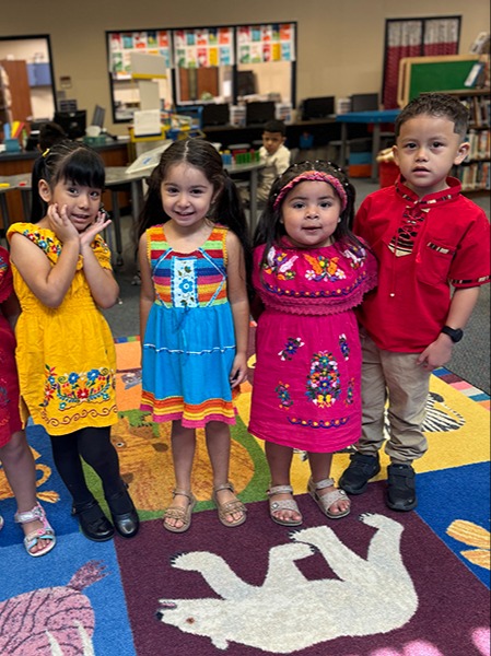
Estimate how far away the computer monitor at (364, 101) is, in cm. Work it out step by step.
Edge pixels: (350, 103), (378, 101)
True size ≈ 35.5 cm
Apparent size = √((378 − 350)² + (103 − 101)²) = 28 px
Focal length ≈ 600 px
Distance = focal length × true size ÷ apparent size = 600 × 35.5 ÷ 28 = 760.7 cm
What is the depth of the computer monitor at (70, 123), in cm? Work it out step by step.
Edge pixels: (53, 121), (86, 121)
True size ≈ 26.0 cm
Apparent size = 86 − 53 = 33 px
Distance = focal length × true size ÷ apparent size = 600 × 26.0 ÷ 33 = 472.7 cm
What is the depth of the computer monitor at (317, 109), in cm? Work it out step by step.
Edge pixels: (300, 109), (335, 105)
True size ≈ 43.2 cm
Apparent size = √((335 − 300)² + (109 − 105)²) = 35 px
Distance = focal length × true size ÷ apparent size = 600 × 43.2 ÷ 35 = 740.6 cm
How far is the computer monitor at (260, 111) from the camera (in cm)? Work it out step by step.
Edge pixels: (245, 113), (275, 113)
True size ≈ 34.3 cm
Apparent size = 275 − 245 = 30 px
Distance = focal length × true size ÷ apparent size = 600 × 34.3 ÷ 30 = 686.0 cm
